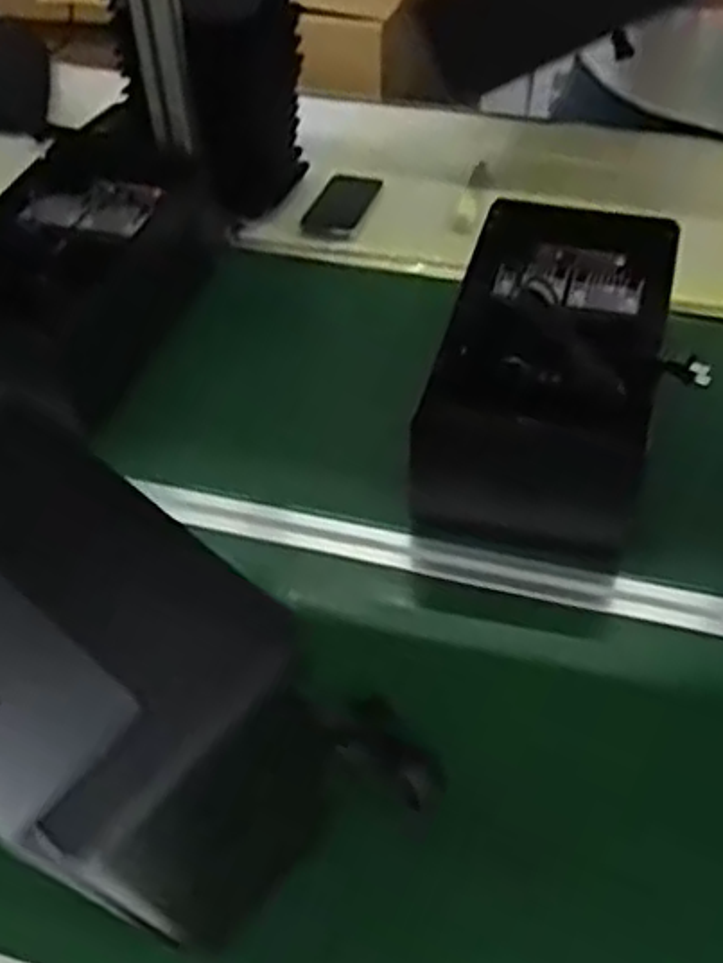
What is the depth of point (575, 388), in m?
0.902
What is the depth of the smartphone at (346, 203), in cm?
128.1
